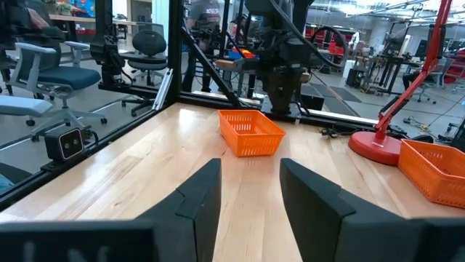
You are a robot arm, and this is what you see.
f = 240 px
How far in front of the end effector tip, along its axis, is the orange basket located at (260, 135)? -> 35.4 centimetres
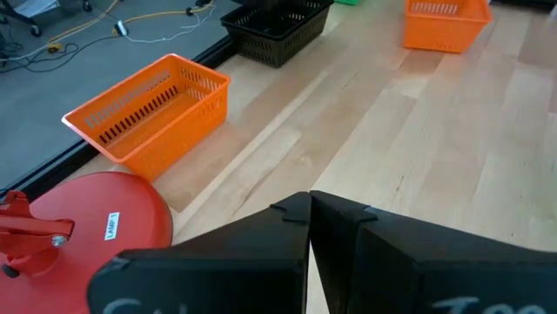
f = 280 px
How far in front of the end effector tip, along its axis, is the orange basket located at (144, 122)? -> 24.9 centimetres
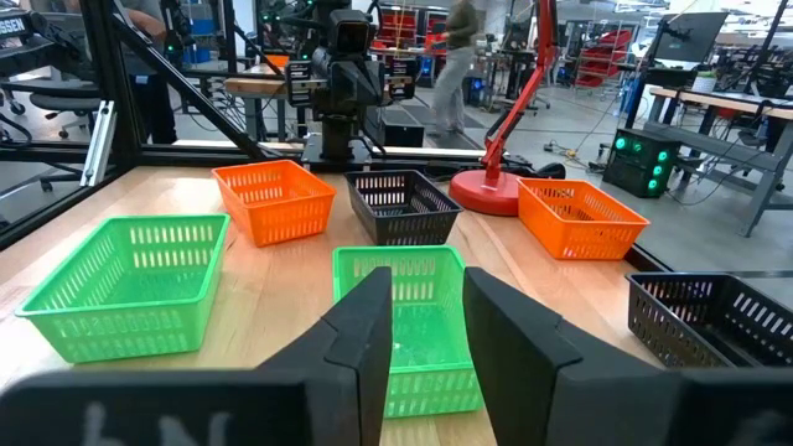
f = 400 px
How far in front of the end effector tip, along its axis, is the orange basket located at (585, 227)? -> 33.8 centimetres
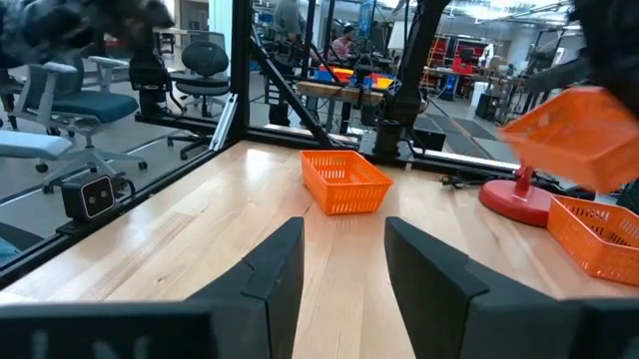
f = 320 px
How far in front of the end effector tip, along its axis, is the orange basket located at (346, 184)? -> 34.9 centimetres
